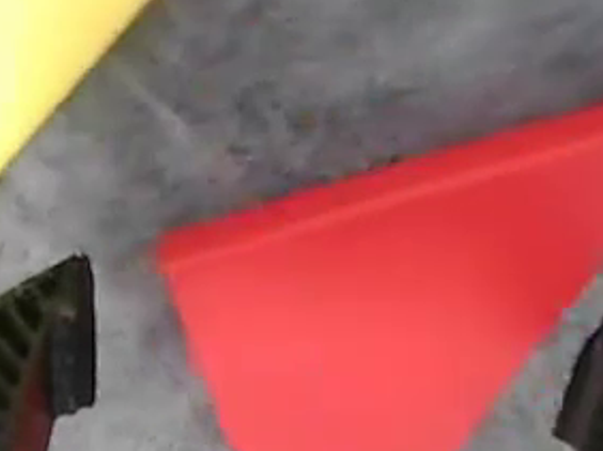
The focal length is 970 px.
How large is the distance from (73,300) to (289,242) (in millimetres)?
29

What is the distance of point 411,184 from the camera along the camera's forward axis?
0.124m

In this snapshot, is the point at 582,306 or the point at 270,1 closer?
the point at 270,1

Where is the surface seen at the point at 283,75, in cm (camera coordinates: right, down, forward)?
(-0.2, -1.9, 12.3)

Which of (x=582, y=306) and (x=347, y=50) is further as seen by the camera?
(x=582, y=306)

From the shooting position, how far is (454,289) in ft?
0.429

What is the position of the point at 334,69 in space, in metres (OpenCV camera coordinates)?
(0.004, -0.020, 0.124)

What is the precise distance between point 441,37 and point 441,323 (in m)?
0.037

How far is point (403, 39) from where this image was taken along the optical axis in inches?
4.84

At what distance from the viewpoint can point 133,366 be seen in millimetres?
142

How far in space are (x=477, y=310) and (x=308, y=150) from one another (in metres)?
0.030

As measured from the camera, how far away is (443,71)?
0.126 meters

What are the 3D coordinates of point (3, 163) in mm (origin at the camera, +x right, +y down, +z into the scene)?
(-36, -7, 115)

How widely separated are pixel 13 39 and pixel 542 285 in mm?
74

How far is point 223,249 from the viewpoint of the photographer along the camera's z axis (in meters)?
0.124

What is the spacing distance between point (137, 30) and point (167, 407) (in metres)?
0.059

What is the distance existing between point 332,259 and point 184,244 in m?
0.019

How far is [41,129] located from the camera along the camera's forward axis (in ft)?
0.400

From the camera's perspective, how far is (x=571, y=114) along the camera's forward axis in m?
0.128

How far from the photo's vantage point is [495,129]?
0.131 m

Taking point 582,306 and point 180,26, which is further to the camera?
point 582,306
